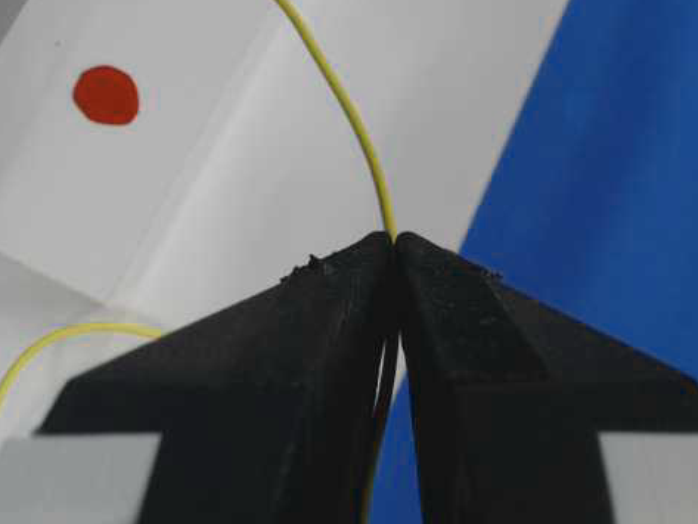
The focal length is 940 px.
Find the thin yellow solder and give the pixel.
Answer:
(326, 73)

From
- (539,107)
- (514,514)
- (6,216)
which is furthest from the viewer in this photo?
(539,107)

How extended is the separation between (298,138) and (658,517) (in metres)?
0.224

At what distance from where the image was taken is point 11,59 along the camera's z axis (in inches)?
9.26

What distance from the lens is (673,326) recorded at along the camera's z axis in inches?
12.54

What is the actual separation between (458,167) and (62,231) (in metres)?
0.121

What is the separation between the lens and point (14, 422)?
248mm

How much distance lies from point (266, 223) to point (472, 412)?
0.675 feet

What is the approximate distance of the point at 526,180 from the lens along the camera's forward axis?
30.5 centimetres

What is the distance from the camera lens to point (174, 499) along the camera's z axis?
65mm

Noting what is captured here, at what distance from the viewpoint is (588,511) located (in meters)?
0.064

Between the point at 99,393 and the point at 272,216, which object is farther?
the point at 272,216

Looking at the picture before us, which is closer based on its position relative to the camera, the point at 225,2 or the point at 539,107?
the point at 225,2

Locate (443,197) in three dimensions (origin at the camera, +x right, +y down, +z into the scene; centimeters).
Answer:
(2.9, -2.0, 29.1)

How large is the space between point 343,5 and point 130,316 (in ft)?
0.366

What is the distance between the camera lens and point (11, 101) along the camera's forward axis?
0.771 feet

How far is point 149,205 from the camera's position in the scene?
244 mm

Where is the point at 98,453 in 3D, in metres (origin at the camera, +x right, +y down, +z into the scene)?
(-0.018, 0.014, 0.069)
